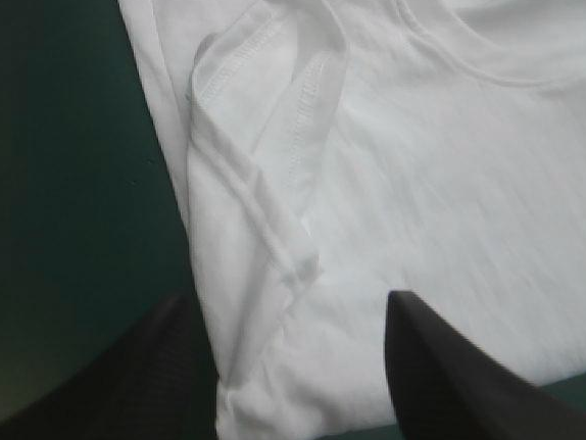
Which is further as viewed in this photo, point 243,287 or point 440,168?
point 440,168

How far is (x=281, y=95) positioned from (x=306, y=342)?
5.37 inches

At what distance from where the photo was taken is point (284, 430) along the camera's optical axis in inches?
8.34

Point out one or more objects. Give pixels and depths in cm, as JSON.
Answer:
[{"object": "short sleeve", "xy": [258, 131], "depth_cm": 27.4}, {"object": "curved neckline", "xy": [473, 58], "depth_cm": 30.4}, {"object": "T-shirt", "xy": [422, 232], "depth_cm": 27.6}]

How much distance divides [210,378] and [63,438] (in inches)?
7.20

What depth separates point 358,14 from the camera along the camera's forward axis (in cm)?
30.0

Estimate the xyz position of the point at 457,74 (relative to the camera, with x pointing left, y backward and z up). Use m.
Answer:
(-0.098, -0.300, 0.087)

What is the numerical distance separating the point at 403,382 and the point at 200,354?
15.7 centimetres

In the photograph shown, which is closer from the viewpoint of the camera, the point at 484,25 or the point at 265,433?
the point at 265,433

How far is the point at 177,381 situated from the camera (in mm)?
106

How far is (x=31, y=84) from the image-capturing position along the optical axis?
26.4cm

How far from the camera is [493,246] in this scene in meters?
0.28

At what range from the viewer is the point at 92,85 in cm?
26.8

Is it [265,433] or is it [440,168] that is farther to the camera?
[440,168]

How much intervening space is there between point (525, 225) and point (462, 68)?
0.323ft

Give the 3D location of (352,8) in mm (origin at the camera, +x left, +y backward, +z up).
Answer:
(-36, -301, 128)

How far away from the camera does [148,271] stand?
0.824 feet

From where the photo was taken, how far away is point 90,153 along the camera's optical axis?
0.854 feet
